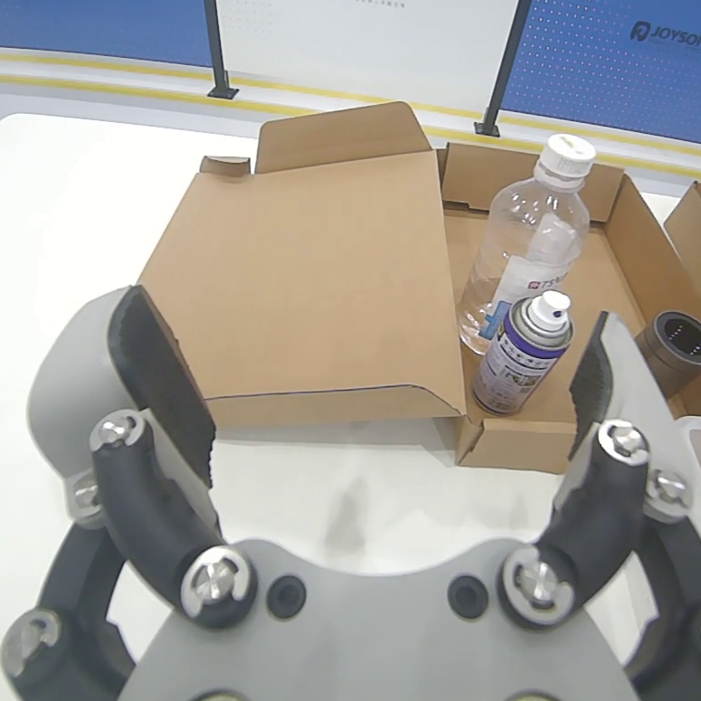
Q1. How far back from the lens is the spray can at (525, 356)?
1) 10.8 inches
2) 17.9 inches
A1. 1) 10.8 inches

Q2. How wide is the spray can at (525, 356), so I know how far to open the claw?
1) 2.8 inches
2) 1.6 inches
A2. 2) 1.6 inches

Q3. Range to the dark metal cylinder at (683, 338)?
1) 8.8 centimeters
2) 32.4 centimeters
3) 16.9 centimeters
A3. 2) 32.4 centimeters

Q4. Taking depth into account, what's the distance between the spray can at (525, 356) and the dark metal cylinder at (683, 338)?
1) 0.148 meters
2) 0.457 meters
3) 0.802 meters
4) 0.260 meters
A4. 1) 0.148 meters

